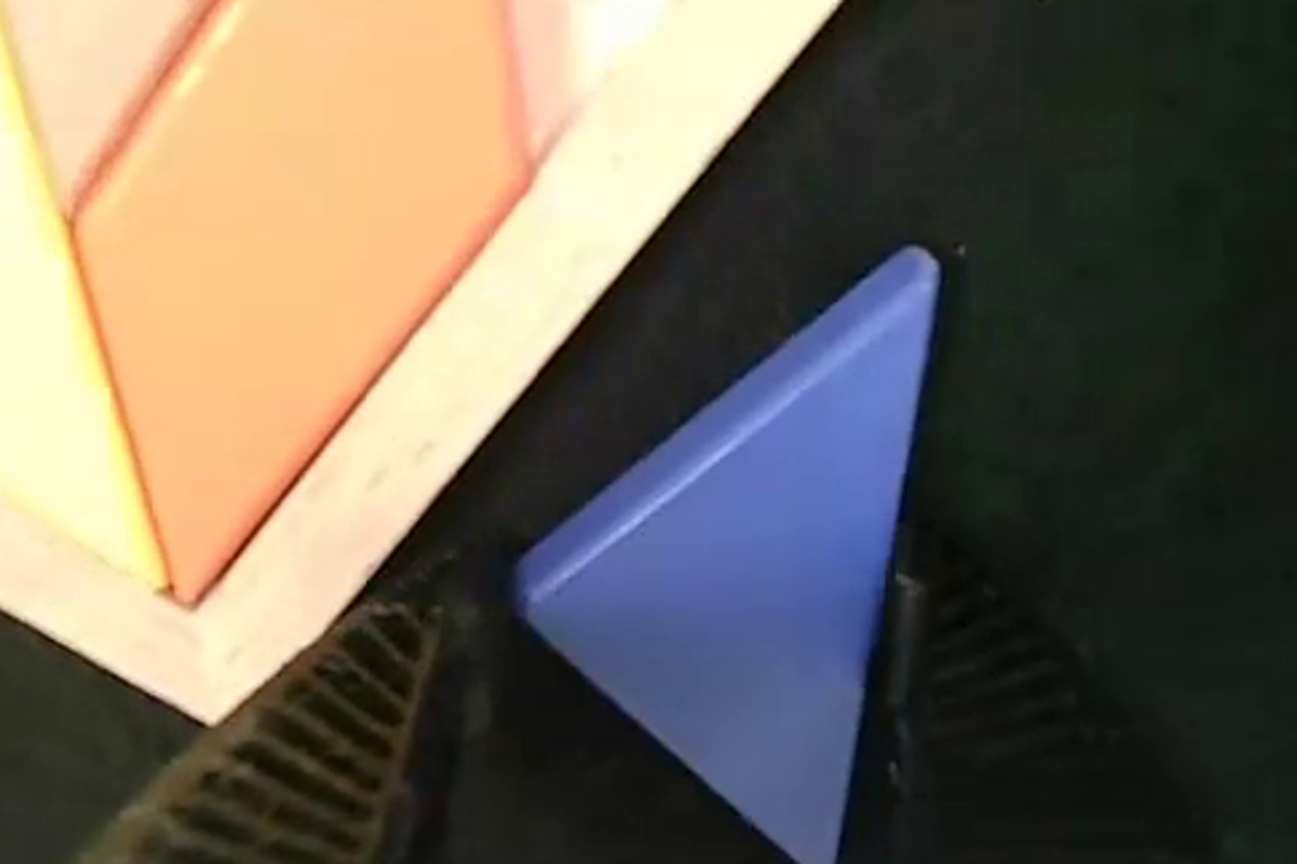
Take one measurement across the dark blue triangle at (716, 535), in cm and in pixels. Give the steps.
Physical span: about 3.1 cm
Edge pixels: (577, 509), (895, 570)
Span in pixels = sqrt((895 - 577)^2 + (570 - 509)^2) = 324 px
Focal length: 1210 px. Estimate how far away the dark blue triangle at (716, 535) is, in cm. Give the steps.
Distance from the camera = focal length * physical span / span in pixels = 1210 * 3.1 / 324 = 11.6 cm
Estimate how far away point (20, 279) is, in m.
0.102
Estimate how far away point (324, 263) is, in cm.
10.1
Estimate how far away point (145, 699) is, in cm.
12.4
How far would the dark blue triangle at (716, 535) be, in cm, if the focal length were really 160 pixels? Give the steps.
Distance from the camera = focal length * physical span / span in pixels = 160 * 3.1 / 324 = 1.5 cm
